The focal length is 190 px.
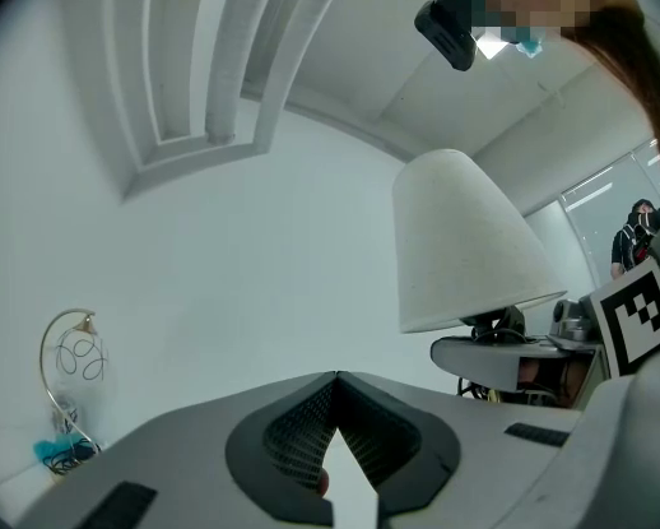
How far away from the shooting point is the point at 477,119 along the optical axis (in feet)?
6.02

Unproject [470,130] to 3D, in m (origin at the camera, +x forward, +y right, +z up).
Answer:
(2.018, 1.929, 1.928)

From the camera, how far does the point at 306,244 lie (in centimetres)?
77.3

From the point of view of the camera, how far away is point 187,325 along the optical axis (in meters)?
0.49

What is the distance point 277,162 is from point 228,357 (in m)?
0.86

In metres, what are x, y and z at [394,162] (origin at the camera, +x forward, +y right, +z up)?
(1.402, 0.503, 0.825)

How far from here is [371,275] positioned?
855 millimetres

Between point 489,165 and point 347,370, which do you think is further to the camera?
point 489,165

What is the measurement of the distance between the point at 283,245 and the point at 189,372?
1.739 ft

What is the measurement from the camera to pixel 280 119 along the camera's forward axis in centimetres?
102.7

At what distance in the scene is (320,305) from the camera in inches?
27.63

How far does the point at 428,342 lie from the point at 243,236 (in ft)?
3.20

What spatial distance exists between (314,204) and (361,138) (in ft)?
4.07

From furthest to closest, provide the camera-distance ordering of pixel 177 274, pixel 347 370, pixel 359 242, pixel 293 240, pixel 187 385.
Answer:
pixel 359 242
pixel 293 240
pixel 347 370
pixel 177 274
pixel 187 385

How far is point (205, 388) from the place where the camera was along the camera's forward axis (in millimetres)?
446

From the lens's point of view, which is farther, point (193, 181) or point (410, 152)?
point (410, 152)

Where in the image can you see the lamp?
[463, 249]

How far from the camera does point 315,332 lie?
65.5cm
